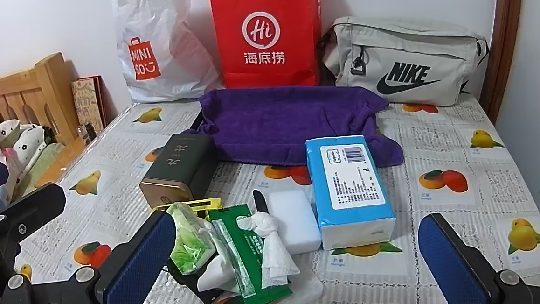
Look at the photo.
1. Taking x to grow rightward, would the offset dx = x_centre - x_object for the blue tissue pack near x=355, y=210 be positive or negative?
Negative.
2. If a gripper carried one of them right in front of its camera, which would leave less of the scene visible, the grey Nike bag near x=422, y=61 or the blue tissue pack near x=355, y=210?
The grey Nike bag.
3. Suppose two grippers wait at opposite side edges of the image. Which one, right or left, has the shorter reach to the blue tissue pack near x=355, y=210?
Right.
